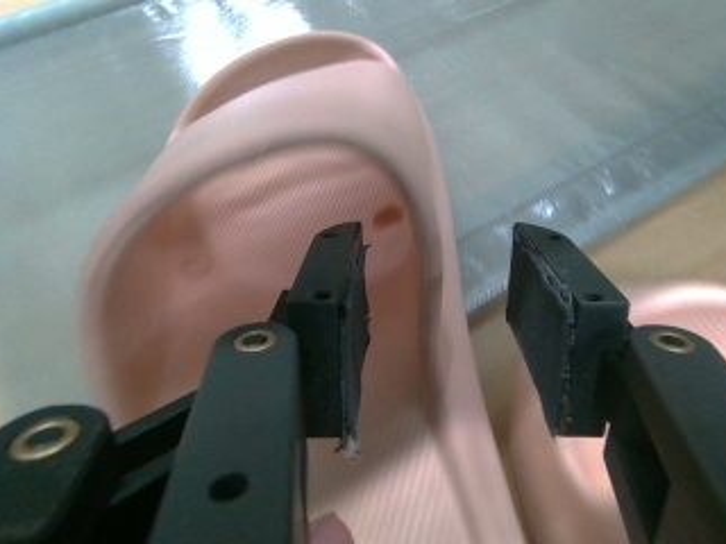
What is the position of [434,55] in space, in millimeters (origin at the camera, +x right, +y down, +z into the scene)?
(35, -106, 237)

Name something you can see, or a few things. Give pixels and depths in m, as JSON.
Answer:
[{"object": "pink slide sandal", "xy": [264, 227], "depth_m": 0.173}]

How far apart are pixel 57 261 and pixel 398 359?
13.8 cm

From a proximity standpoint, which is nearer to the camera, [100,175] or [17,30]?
[100,175]

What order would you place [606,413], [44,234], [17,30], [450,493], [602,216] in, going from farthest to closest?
[17,30], [44,234], [602,216], [450,493], [606,413]

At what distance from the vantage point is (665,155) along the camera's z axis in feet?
0.638

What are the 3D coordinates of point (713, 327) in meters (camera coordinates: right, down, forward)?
(0.096, 0.015, 0.126)

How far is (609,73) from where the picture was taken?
22.2 cm

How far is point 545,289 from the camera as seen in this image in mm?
86

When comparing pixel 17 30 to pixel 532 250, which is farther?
pixel 17 30

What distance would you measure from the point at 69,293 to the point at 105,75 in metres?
0.120

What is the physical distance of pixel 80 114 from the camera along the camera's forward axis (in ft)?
0.776

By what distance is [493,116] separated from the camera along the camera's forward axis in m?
0.215

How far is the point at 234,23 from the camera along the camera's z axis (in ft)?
0.856

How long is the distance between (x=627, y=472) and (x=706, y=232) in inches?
5.99

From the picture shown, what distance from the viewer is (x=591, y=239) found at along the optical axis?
7.02 inches

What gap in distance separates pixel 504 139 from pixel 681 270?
8.8 centimetres

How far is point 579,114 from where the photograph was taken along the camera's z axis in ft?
0.694
